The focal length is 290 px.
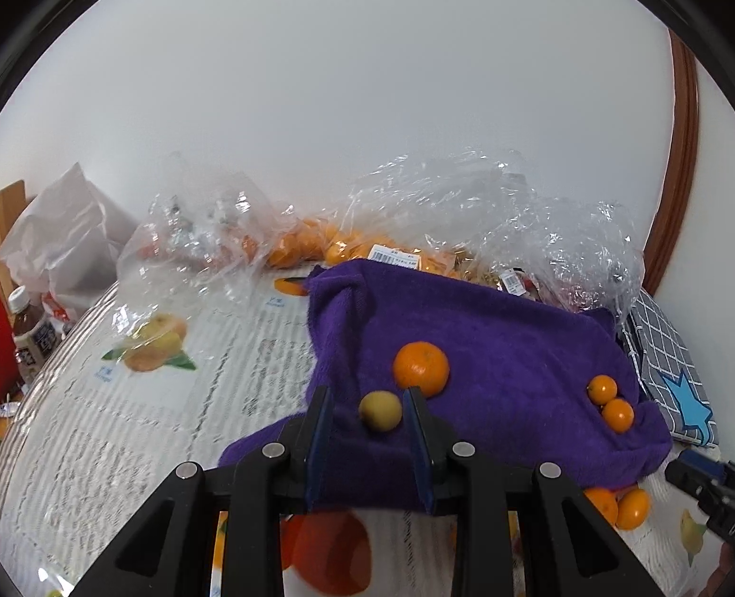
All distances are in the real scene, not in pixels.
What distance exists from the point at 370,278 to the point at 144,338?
0.705 feet

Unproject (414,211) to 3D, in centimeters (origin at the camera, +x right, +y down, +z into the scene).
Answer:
(6.1, -11.3, 36.4)

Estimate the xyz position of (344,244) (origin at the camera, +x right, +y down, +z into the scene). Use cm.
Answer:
(-2.7, -6.5, 34.3)

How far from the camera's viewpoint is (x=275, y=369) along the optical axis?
200 millimetres

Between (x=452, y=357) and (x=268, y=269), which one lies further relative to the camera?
(x=268, y=269)

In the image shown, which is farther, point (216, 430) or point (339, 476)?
point (216, 430)

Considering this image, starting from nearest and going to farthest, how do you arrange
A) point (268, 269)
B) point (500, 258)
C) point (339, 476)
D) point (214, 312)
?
point (339, 476)
point (214, 312)
point (268, 269)
point (500, 258)

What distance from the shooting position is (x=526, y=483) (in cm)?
6.2

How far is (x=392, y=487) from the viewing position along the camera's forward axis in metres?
0.121

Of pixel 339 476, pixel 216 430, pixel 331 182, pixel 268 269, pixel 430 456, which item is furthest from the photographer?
pixel 331 182

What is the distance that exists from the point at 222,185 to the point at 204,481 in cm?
28.1

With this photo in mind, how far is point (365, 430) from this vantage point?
0.157 m

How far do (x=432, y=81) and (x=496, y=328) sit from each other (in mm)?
347

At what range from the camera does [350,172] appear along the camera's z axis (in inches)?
15.15

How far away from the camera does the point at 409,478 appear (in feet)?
0.396

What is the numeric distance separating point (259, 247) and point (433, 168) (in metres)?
0.237

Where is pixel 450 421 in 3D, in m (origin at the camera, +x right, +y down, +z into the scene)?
(0.057, 0.083, 0.182)

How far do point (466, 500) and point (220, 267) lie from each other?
259mm

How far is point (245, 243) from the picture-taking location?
25.8 cm

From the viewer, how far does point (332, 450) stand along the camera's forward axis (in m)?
0.119

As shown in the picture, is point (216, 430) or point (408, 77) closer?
point (216, 430)

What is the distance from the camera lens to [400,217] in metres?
0.362

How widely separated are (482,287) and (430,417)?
236 millimetres
